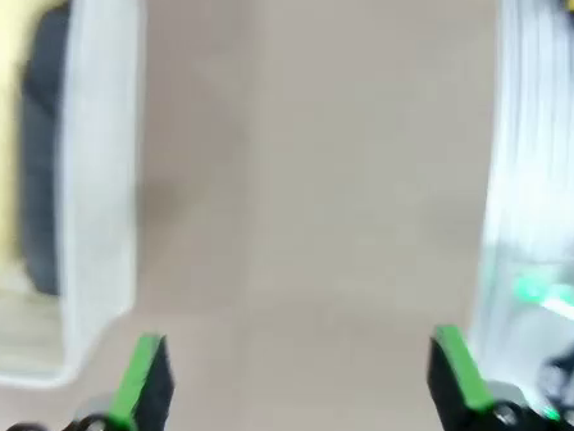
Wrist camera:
**Question:** Next: the point at [233, 172] or the dark grey terry towel roll at [42, 153], which is closer to the camera?
**Answer:** the dark grey terry towel roll at [42, 153]

**Question:** So how far away from us is the point at [268, 76] in this picture? I need it in cm.
**Answer:** around 36.5 cm

**Question:** Estimate the distance between the camera and the point at [301, 305]. I need it in cm.
**Answer:** around 39.9 cm

**Question:** Tell me the distance from the viewpoint to the point at [477, 429]. I need it in cm.
**Answer:** around 8.7 cm

**Question:** What's the range from the camera to the point at [223, 186]? I need it in cm.
**Answer:** around 37.7 cm

**Question:** What is the depth value of the point at [242, 299]? I need it in cm.
**Answer:** around 39.3 cm

**Question:** What's the distance from my viewpoint to the point at [392, 35]? I need it in cm.
**Answer:** around 36.8 cm

